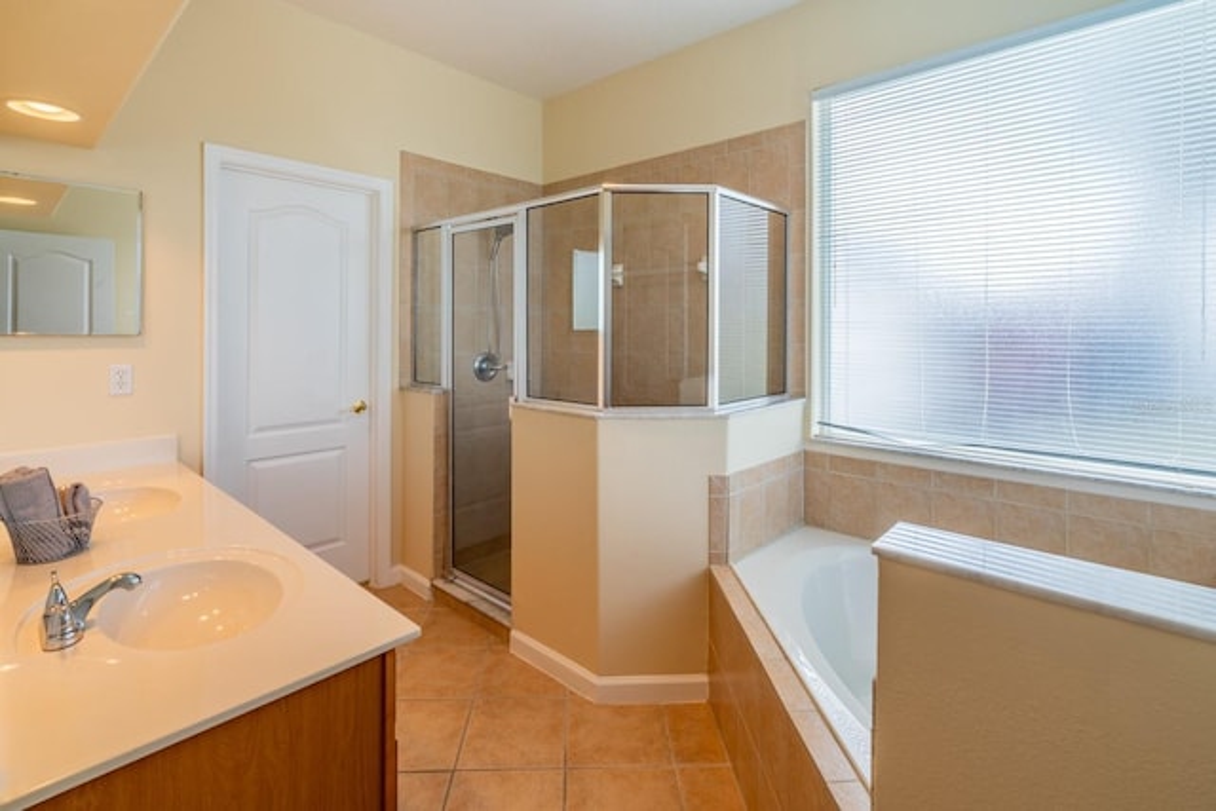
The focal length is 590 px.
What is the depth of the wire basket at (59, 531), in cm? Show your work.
Edges: (6, 531), (101, 505)
Real span ≈ 21.0 cm
Span in the image = √((101 - 6)² + (531 - 505)²) = 98 px
Depth = focal length · real span / span in the image = 590 · 21.0 / 98 = 126.4 cm
